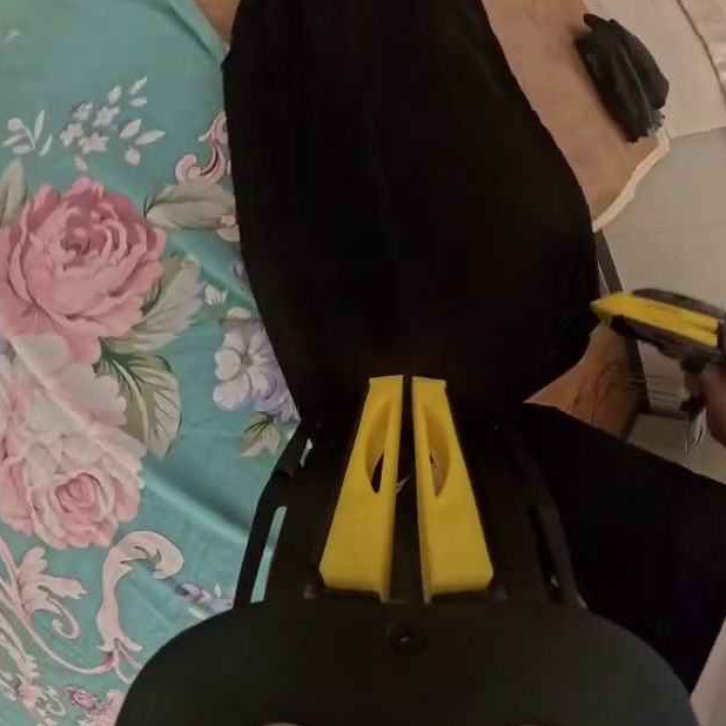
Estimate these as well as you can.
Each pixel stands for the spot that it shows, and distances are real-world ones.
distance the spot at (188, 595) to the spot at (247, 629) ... 24.9 centimetres
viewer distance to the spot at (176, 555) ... 20.9 centimetres
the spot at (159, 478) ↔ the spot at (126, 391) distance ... 6.5 centimetres
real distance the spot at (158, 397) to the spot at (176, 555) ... 12.1 centimetres
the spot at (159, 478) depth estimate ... 20.9 centimetres
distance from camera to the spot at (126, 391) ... 20.2 centimetres
